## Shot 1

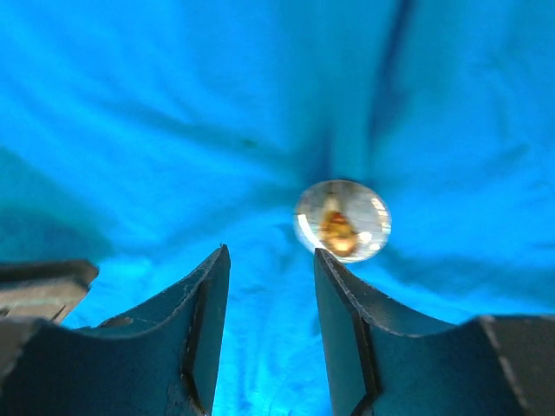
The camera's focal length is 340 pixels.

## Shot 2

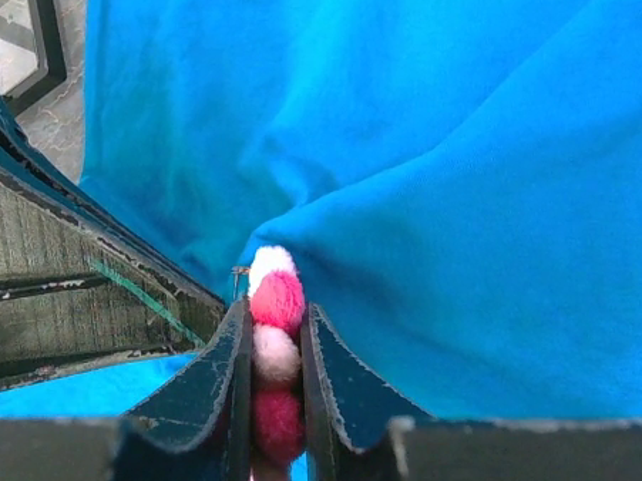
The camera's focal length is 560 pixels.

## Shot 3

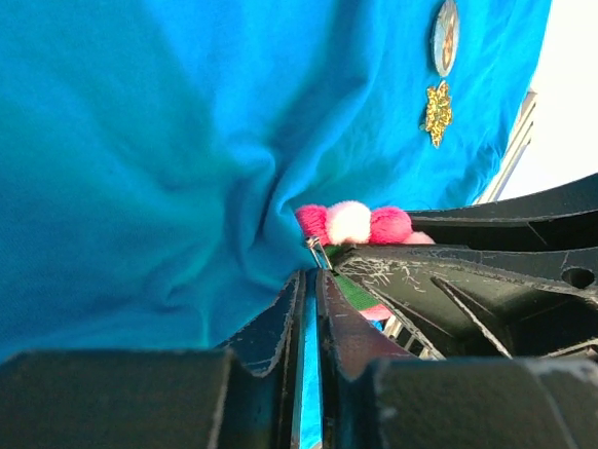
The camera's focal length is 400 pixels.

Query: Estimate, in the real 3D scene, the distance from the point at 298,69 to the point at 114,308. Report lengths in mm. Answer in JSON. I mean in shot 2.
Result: {"answer_mm": 99}
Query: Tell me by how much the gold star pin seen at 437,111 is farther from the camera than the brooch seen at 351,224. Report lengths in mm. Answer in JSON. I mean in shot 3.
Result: {"answer_mm": 125}
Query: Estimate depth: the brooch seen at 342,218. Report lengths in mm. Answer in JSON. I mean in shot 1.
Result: {"answer_mm": 158}
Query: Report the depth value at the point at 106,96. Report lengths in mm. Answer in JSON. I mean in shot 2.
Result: {"answer_mm": 231}
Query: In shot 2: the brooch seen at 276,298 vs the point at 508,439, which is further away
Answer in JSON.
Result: {"answer": "brooch seen at 276,298"}
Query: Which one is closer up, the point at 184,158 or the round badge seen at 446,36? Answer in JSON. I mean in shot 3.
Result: {"answer": "point at 184,158"}
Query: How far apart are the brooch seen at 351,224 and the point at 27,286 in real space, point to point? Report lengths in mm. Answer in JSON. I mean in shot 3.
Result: {"answer_mm": 97}
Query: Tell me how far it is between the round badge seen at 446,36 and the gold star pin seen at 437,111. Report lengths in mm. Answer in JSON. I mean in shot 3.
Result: {"answer_mm": 47}
